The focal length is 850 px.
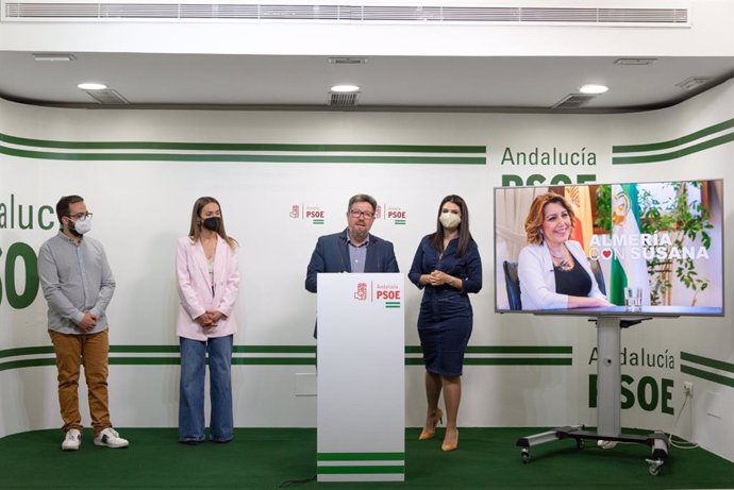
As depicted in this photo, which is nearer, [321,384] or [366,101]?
[321,384]

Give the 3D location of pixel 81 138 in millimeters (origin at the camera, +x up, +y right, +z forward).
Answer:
(827, -2221, 6598)

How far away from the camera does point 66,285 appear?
18.7ft

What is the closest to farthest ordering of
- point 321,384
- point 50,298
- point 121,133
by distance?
point 321,384, point 50,298, point 121,133

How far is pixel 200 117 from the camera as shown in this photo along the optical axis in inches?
261

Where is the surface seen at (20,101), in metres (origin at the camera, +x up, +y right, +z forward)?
(1.10, -2.65, 6.49)

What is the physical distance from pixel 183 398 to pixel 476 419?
7.39 ft

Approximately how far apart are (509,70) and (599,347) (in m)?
1.90

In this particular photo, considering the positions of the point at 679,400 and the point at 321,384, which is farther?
the point at 679,400

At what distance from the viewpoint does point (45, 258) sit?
18.5ft

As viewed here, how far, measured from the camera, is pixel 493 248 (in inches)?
265

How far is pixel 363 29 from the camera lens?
17.2 ft

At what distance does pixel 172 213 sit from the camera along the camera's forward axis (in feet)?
21.6

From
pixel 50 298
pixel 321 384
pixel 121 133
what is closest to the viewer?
pixel 321 384

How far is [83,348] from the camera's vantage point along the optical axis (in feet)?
19.0

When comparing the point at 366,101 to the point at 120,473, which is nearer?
the point at 120,473

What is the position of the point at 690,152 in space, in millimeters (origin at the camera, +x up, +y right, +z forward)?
(670, 2344, 6141)

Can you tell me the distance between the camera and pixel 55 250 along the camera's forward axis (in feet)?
18.7

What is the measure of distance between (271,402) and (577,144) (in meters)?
3.15

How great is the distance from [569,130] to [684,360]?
198cm

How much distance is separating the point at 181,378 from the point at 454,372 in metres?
1.91

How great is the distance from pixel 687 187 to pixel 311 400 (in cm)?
318

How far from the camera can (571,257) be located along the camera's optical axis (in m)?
5.39
